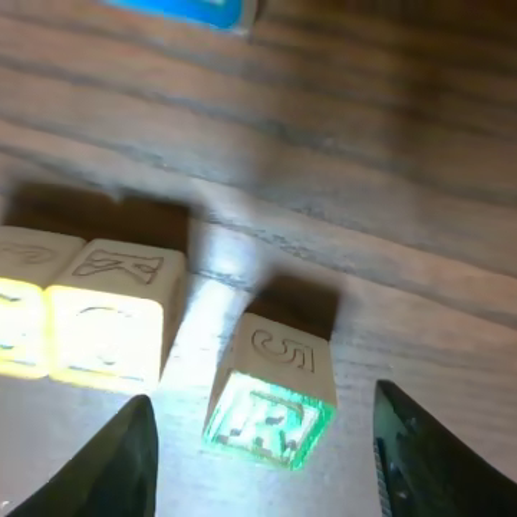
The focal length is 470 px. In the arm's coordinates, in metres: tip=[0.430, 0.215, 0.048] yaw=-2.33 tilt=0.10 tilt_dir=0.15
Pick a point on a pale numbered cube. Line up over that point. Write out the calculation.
Pale numbered cube: pixel (273, 404)
Where the gripper would land: (264, 306)
Gap right in the picture ≈ 0.004 m
Gap up in the picture ≈ -0.014 m
Picture right, in the arm's axes = (cos(yaw), sin(yaw)) = (cos(-2.33), sin(-2.33)) = (-0.688, -0.725)
Picture up, in the arm's axes = (-sin(yaw), cos(yaw)) = (0.725, -0.688)
Move = gap right × picture right + gap up × picture up = 0.004 × (-0.688, -0.725) + (-0.014) × (0.725, -0.688) = (-0.013, 0.007) m
New position = tip + move = (0.430, 0.215) + (-0.013, 0.007) = (0.417, 0.222) m
Distance to move = √((-0.013)² + 0.007²) = 0.015 m
Already lined up (within 0.02 m)? 0.015 < 0.02, so yes
